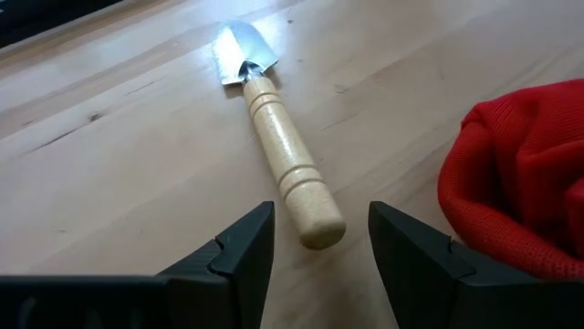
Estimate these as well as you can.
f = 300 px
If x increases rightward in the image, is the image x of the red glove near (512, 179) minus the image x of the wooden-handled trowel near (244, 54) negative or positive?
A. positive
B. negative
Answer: A.
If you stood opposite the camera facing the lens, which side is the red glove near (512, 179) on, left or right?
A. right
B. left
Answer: B.
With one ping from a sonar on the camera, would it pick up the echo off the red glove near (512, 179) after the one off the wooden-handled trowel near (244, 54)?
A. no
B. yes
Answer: A.
